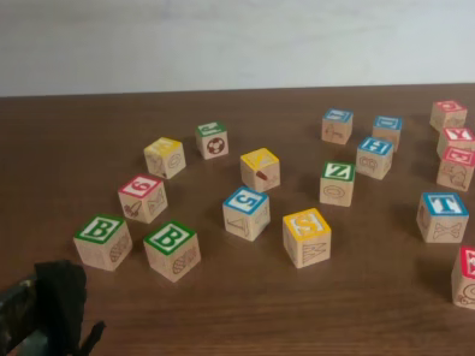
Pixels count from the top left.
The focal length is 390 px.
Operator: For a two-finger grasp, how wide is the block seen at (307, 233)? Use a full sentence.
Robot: Edge to edge, the block seen at (307, 233) spans 4.1 cm.
